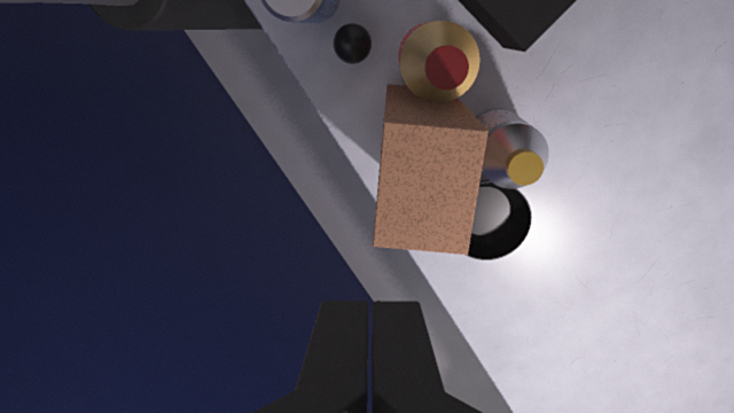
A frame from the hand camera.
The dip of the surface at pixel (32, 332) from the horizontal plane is 90°.
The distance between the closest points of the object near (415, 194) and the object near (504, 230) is 1.0 in.
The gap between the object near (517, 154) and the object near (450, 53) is 2.1 in.
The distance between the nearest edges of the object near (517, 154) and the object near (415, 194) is 1.0 in.
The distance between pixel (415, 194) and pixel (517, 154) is 5.0 in.
